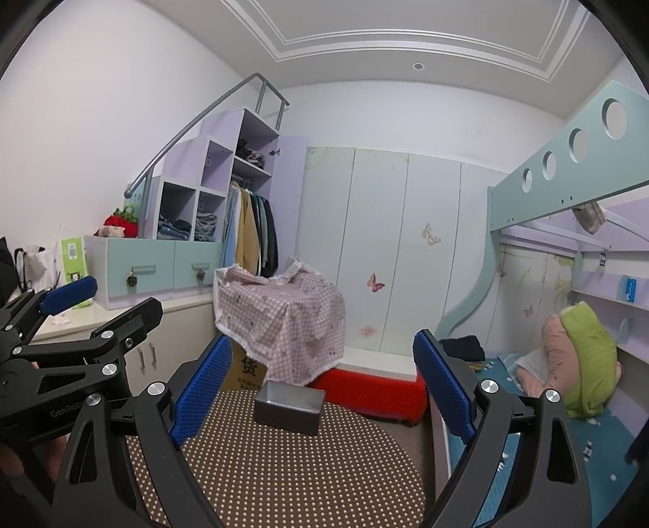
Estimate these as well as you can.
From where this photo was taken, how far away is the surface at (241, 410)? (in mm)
508

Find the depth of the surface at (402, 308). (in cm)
170.2

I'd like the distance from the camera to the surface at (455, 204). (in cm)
153.9

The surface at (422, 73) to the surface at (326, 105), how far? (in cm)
88.7

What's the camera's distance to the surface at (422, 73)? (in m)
1.443

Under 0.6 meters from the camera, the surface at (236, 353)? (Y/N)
N

